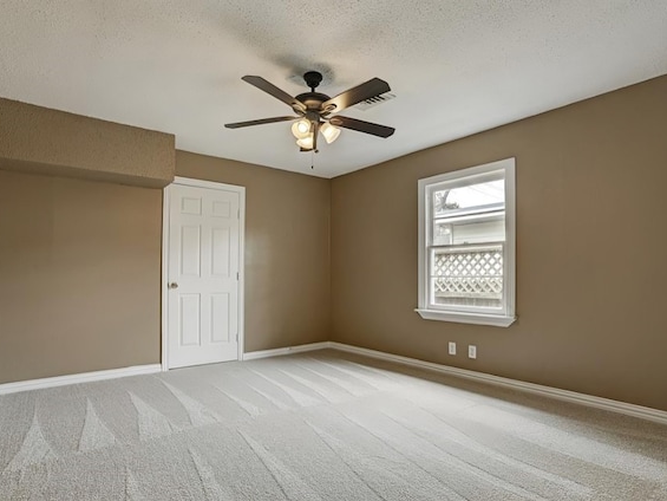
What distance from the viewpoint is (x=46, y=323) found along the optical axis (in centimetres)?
403

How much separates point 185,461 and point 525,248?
10.6 feet

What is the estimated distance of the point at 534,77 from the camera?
3139 millimetres

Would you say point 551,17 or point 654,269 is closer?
point 551,17

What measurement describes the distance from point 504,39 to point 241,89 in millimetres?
1907

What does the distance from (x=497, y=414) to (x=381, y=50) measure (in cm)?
276

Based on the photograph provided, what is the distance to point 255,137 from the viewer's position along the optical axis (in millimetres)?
4485

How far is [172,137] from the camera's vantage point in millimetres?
4337

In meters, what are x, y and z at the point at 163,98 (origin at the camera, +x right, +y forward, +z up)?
(-1.40, 3.51, 1.25)

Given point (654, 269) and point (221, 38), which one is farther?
point (654, 269)

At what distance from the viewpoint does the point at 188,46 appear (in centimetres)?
271

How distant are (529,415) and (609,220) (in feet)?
5.38

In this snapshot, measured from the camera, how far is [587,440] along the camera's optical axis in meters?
2.77

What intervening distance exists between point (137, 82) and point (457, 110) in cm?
263

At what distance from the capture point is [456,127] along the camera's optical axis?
13.7 feet

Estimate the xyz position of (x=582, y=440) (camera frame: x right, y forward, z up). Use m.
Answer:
(1.61, 2.77, -1.23)

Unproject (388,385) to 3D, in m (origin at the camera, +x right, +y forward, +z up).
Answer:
(0.53, 4.07, -1.29)

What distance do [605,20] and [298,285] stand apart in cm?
440

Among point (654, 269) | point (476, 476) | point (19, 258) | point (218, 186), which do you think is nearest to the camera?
point (476, 476)

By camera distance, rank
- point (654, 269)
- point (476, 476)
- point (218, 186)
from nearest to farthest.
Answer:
point (476, 476) < point (654, 269) < point (218, 186)

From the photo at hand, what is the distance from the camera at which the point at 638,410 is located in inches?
125

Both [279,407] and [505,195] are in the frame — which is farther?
[505,195]

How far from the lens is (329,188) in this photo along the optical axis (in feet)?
20.6
